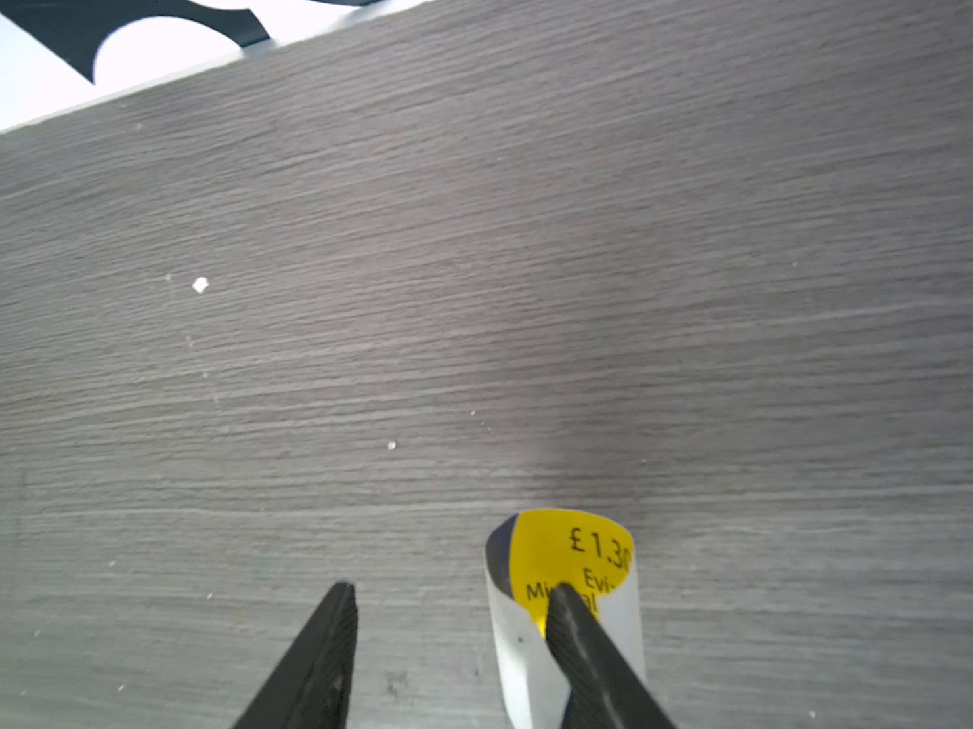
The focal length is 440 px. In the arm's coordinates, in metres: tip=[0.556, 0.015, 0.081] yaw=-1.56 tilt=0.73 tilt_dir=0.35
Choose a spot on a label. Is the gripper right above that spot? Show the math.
Label: pixel (568, 569)
Where the gripper would land: (511, 548)
Gap right in the picture ≈ 0.022 m
Gap up in the picture ≈ 0.007 m, after correcting for the viewing angle (in raw pixels, the point is below the landing spot)
Picture right, in the arm's axes = (cos(yaw), sin(yaw)) = (cos(-1.56), sin(-1.56)) = (0.011, -1.000)
Picture up, in the arm's axes = (-sin(yaw), cos(yaw)) = (1.000, 0.011)
Move = gap right × picture right + gap up × picture up = 0.022 × (0.011, -1.000) + 0.007 × (1.000, 0.011) = (0.007, -0.022) m
New position = tip + move = (0.556, 0.015) + (0.007, -0.022) = (0.563, -0.007) m
Distance to move = √(0.007² + (-0.022)²) = 0.023 m
Lined up (within 0.02 m)? 0.023 ≥ 0.02, so no
